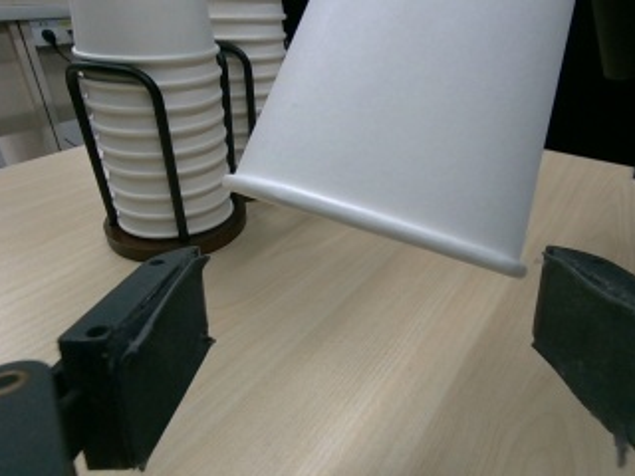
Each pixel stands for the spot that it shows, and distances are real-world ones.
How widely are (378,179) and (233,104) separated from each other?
0.865ft

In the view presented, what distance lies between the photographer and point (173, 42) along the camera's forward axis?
25.2 cm

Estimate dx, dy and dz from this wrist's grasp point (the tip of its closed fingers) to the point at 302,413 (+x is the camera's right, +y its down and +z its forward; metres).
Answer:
(-0.022, 0.075, 0.089)

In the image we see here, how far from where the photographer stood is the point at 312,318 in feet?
0.845

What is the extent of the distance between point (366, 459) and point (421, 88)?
15.2 centimetres

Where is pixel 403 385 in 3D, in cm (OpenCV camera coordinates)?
(4.4, 7.5, 21.5)

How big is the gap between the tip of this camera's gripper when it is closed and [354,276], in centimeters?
17.9

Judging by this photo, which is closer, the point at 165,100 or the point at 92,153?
the point at 165,100

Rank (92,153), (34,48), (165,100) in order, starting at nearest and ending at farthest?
(165,100) → (92,153) → (34,48)

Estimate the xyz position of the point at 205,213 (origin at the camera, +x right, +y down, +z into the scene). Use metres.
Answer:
(-0.079, -0.018, 0.311)

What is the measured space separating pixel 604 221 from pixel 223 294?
0.314 metres

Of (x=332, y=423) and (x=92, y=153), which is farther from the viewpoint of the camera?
(x=92, y=153)

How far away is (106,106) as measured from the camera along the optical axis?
0.264 meters

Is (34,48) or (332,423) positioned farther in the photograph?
(34,48)

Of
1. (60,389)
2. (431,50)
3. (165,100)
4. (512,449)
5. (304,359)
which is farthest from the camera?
(165,100)

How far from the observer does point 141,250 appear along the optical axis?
30.1 centimetres

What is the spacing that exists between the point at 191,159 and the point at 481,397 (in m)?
0.224

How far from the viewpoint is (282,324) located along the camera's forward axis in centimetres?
25.4

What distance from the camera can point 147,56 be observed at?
0.814 ft

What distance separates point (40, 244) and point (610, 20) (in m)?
0.374

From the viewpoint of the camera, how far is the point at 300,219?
35.7 cm

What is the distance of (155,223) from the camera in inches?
11.79

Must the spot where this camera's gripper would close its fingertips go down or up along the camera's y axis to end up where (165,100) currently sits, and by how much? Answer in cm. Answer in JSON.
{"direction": "up", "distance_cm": 9.0}

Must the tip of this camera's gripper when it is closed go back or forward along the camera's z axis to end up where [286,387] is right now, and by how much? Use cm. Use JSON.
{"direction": "forward", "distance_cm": 10.2}

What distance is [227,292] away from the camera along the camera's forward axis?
0.914 ft

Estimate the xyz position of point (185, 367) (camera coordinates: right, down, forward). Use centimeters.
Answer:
(-2.7, 2.7, 9.0)

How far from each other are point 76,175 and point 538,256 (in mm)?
424
